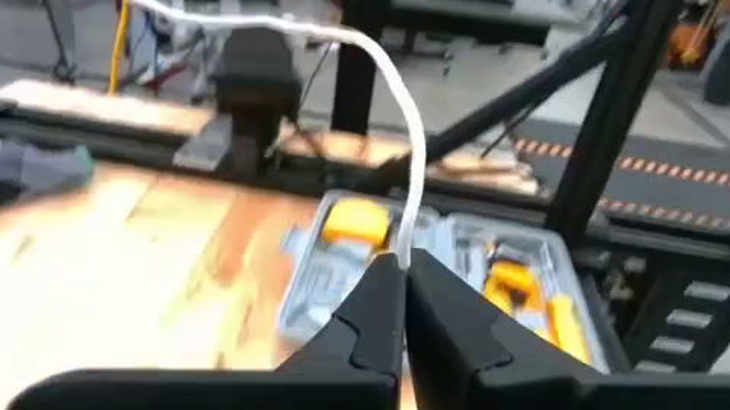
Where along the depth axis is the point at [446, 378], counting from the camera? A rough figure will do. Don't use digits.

seven centimetres

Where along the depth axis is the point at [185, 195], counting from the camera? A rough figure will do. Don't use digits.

fifty-four centimetres

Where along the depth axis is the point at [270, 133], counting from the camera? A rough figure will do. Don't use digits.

fifty-six centimetres

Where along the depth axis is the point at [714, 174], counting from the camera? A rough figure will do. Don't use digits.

two hundred fifty-three centimetres

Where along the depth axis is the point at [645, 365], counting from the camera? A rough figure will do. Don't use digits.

sixty-two centimetres

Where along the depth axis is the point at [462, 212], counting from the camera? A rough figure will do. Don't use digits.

fifty-six centimetres

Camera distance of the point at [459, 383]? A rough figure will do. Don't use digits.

six centimetres

